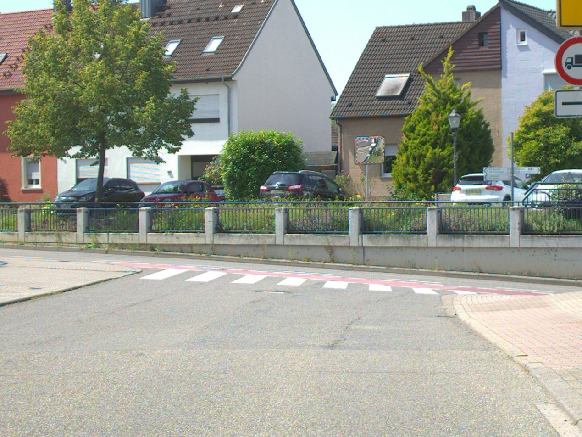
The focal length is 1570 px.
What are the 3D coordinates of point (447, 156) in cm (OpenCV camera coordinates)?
(628, -248, 6295)

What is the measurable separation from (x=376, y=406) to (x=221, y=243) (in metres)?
39.5

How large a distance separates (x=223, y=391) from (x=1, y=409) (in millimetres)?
1726

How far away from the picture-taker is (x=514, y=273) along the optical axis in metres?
46.1

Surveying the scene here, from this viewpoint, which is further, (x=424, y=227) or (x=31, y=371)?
(x=424, y=227)

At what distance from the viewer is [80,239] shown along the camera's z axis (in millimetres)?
53434

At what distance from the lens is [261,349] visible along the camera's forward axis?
16124mm

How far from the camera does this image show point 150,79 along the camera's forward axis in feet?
189

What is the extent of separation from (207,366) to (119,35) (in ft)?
138

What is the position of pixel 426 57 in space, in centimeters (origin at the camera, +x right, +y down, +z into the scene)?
(628, -740, 7248)

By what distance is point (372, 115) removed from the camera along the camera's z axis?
70566 mm

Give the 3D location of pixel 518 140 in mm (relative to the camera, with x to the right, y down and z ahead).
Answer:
(9779, -3332, 67291)

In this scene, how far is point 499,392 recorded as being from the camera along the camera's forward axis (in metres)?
12.1

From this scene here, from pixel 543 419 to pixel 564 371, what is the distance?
2741 mm

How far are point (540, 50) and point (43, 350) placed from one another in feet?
174

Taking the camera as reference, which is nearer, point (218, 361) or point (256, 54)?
point (218, 361)

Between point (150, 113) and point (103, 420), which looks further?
point (150, 113)

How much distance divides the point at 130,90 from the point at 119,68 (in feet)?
2.74

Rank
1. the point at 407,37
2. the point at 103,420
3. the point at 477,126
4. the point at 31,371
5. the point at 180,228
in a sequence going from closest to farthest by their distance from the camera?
the point at 103,420
the point at 31,371
the point at 180,228
the point at 477,126
the point at 407,37

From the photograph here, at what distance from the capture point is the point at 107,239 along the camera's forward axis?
173 feet

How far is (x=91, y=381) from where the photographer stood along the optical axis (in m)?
12.8

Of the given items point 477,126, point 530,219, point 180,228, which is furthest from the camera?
point 477,126

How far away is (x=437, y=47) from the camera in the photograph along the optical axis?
72785 mm
